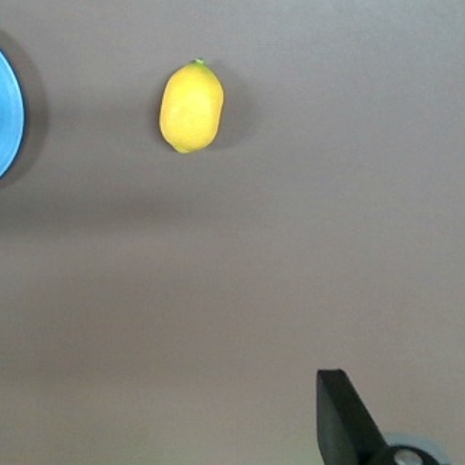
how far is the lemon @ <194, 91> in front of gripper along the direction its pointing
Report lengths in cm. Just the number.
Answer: 36.9
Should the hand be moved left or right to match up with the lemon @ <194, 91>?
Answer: right
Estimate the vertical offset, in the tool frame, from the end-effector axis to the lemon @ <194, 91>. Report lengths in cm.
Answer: up: 9.9
